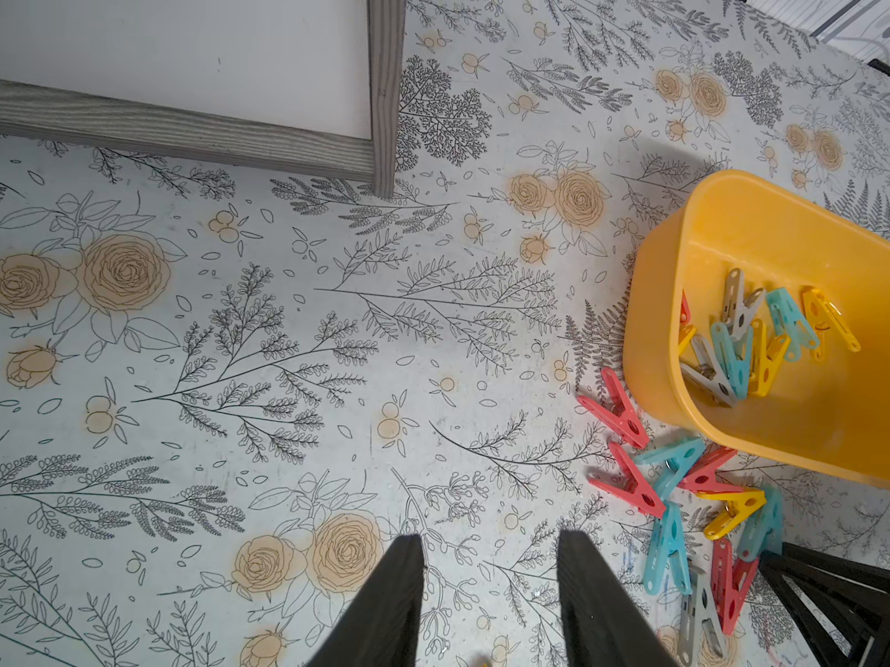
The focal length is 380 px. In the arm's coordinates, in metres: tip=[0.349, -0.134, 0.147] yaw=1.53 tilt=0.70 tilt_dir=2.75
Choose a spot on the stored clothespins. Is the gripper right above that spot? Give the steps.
Stored clothespins: at (761, 348)
Spot straight below the gripper: (419, 465)
Error right in the image: about 0.249 m
Error up in the image: about 0.072 m
Image right, in the arm's axes = (cos(yaw), sin(yaw)) = (cos(1.53), sin(1.53)) = (0.041, 0.999)
Image up, in the arm's axes = (-sin(yaw), cos(yaw)) = (-0.999, 0.041)
Move = error right * image right + error up * image up = 0.249 * (0.041, 0.999) + 0.072 * (-0.999, 0.041) = (-0.062, 0.252) m
New position = tip + move = (0.349, -0.134) + (-0.062, 0.252) = (0.287, 0.118) m
Distance to move = sqrt((-0.062)^2 + 0.252^2) = 0.260 m
Lined up (within 0.02 m)? 0.260 >= 0.02, so no
